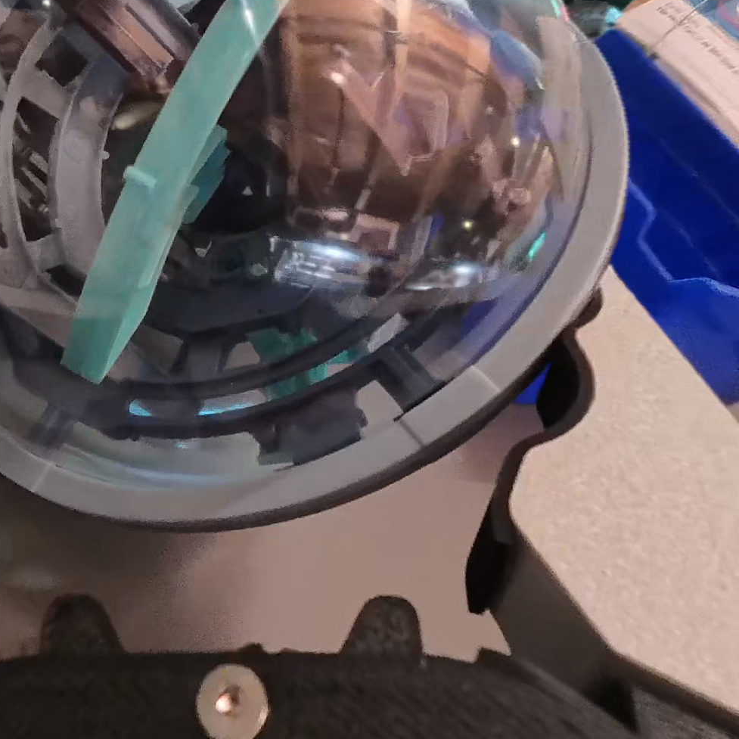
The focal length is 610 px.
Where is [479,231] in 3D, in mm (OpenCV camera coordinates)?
(16, -23, 101)

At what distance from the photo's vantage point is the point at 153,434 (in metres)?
0.096

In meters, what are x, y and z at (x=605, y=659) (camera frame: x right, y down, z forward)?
(0.020, 0.026, 0.068)

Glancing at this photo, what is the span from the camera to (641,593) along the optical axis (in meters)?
0.074

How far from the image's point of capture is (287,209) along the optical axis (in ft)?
0.293

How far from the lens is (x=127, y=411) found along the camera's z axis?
0.095 m

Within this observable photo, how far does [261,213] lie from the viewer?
89mm

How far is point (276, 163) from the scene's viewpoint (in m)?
0.087

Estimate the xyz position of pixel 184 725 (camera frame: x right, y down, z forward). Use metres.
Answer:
(-0.016, 0.028, 0.051)

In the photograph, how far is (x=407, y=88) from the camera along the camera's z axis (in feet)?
0.298

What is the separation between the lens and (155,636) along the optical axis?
0.160 meters

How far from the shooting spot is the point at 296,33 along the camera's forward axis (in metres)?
0.082
